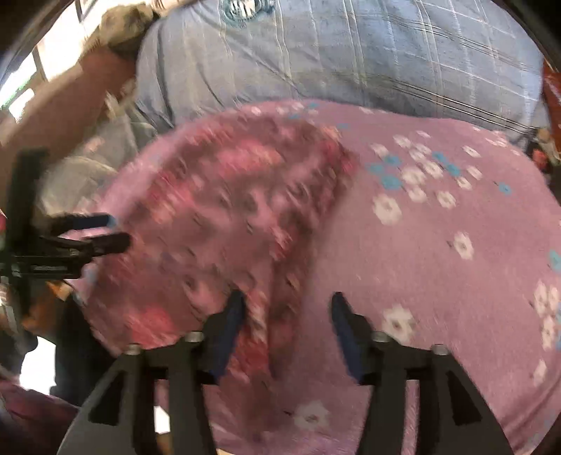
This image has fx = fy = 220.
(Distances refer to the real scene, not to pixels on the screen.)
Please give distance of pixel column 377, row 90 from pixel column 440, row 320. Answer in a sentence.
Measured point to point, pixel column 377, row 90 and pixel column 440, row 320 are 38.9cm apart.
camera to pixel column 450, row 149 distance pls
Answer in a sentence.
The distance between the camera and pixel column 450, row 149 comes out to 18.3cm.
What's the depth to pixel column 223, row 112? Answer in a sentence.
The distance from the camera to pixel column 223, row 112 is 43.8cm.
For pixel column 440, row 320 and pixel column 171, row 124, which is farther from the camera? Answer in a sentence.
Of pixel column 440, row 320 and pixel column 171, row 124, the one farther from the camera is pixel column 171, row 124.
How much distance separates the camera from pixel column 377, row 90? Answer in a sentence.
The camera sees pixel column 377, row 90 at a depth of 30.0cm.
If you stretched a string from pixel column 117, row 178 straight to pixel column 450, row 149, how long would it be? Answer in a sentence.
The segment joining pixel column 117, row 178 and pixel column 450, row 149 has a length of 59.8cm.
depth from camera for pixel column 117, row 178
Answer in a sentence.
The distance between the lens and pixel column 117, row 178 is 36.2cm.
